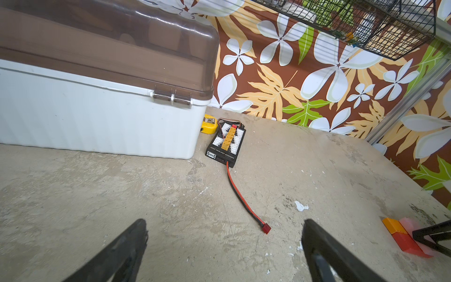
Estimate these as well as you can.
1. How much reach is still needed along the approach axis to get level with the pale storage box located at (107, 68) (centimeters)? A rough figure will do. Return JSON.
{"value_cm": 15}
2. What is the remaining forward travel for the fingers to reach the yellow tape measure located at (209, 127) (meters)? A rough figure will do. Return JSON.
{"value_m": 0.31}
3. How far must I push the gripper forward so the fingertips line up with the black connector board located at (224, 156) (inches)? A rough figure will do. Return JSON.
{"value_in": 9}
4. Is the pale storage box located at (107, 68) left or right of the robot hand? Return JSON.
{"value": "left"}
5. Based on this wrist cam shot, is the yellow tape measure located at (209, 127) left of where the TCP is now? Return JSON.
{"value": true}
